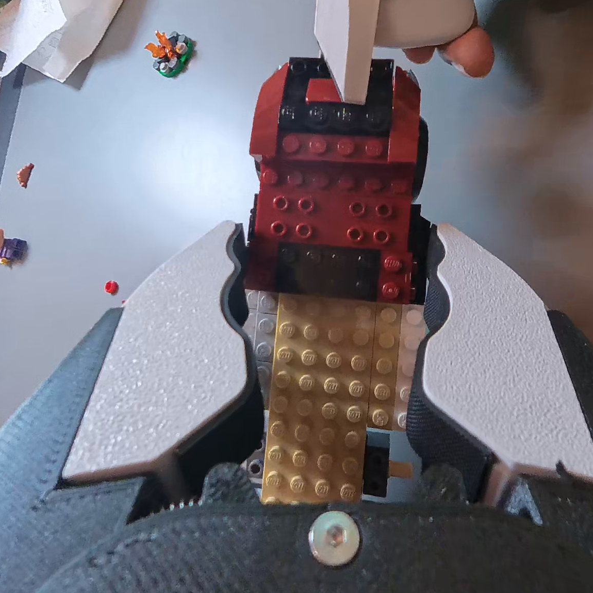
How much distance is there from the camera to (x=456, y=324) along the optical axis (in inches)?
3.35

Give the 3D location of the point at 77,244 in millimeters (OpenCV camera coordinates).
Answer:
(-154, -40, 312)

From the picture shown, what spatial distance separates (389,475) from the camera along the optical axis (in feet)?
0.438

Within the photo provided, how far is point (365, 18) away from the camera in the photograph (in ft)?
0.313

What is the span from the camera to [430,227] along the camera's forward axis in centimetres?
12.7

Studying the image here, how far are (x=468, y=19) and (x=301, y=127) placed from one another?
0.082 meters

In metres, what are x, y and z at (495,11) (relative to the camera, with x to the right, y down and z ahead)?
(0.090, -0.128, 0.166)

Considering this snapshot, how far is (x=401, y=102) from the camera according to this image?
0.115 meters

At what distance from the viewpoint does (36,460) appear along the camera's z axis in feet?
0.225

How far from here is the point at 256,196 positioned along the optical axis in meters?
0.139

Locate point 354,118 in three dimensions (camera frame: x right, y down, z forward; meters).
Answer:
(0.018, -0.053, 0.115)

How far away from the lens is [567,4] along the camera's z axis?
149 mm

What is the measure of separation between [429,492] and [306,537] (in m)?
0.018

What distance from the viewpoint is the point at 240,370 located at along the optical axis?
8.0cm
